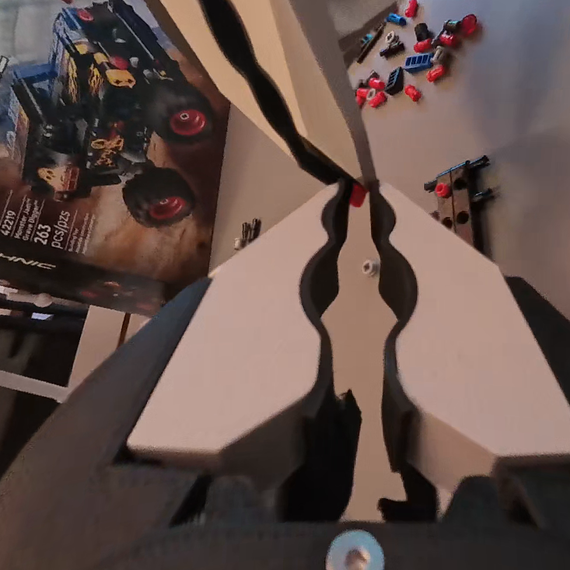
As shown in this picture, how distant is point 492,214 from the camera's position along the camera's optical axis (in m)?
0.178

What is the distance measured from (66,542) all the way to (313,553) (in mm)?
29

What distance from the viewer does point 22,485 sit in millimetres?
69

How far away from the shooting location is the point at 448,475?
0.227 feet

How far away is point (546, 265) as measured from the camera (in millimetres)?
155

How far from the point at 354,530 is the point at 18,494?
0.140ft

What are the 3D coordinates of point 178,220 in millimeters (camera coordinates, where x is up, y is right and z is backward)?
(55, -80, -391)

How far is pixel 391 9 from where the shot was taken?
0.466 ft

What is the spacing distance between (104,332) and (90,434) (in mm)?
540

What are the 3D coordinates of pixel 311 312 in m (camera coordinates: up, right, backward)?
(-0.004, 0.006, -0.090)

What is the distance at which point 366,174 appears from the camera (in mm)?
144

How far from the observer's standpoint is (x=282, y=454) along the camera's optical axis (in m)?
0.074

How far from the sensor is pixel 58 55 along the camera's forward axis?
1.199ft
